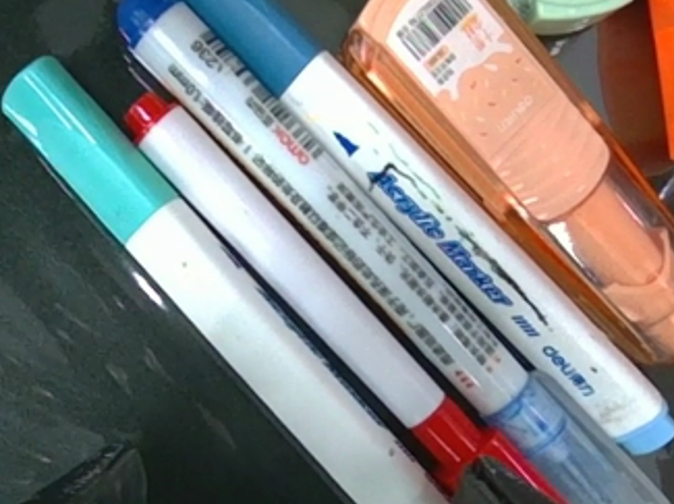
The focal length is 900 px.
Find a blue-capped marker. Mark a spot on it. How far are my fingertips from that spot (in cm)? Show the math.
Where the fingertips would meet: pixel (291, 475), depth ≈ 14.9 cm
Blue-capped marker: pixel (382, 158), depth ≈ 15.2 cm
Forward = object depth - fingertip depth = 15.2 - 14.9 = 0.3 cm
Right of the fingertips ≈ 1.5 cm
Down from the fingertips ≈ -5.3 cm
Total distance = √(forward² + right² + down²) = √(0.3² + 1.5² + (-5.3)²) = 5.5 cm
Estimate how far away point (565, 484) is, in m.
0.158
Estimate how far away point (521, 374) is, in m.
0.157
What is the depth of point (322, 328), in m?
0.153
